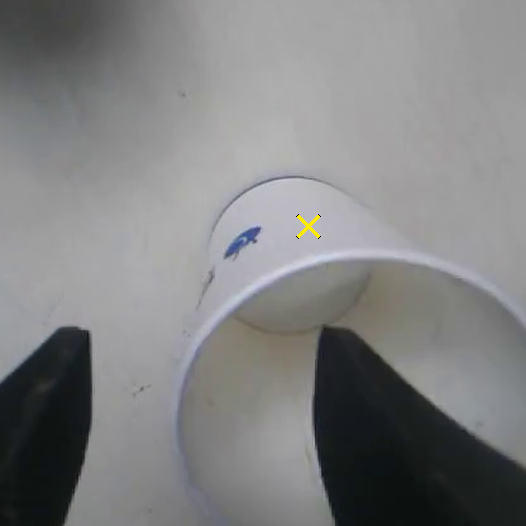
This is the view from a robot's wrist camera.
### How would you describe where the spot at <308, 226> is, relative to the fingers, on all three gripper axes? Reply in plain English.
Approximately 2.2 cm to the right, 2.1 cm up and 2.1 cm forward.

